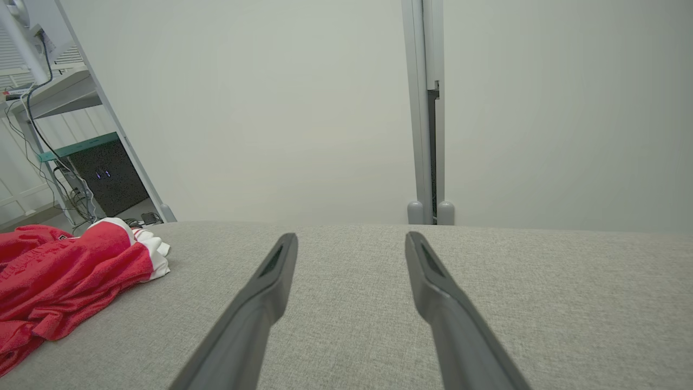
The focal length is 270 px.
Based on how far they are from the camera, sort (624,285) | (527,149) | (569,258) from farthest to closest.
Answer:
1. (527,149)
2. (569,258)
3. (624,285)

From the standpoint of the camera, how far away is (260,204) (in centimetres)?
81.9

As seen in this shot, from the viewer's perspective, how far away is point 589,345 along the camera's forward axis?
15.7cm

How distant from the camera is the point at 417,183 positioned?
2.019 ft

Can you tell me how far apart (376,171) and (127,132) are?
854mm

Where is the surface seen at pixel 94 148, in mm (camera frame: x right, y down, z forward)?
(-1360, -250, 1403)

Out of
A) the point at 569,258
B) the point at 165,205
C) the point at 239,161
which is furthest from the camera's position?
the point at 165,205

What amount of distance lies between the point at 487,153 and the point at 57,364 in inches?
26.28

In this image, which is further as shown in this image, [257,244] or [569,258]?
[257,244]

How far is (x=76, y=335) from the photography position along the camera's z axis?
0.813 feet

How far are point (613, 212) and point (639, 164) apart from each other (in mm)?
98

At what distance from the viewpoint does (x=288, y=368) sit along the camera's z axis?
178mm

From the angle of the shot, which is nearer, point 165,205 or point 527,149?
point 527,149

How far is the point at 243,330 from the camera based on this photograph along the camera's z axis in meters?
0.07

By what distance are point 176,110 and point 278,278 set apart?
2.824 feet

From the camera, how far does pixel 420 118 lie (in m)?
0.55

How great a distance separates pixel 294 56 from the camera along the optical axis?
577 millimetres

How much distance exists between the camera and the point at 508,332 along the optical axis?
175 millimetres

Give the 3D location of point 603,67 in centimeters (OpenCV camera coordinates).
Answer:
(41.8, -20.4, 40.5)

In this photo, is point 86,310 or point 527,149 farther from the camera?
point 527,149

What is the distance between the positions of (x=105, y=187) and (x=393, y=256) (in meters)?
1.84

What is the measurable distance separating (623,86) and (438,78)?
0.29 meters

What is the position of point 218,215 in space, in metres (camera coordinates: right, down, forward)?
(-0.433, 0.074, 0.914)
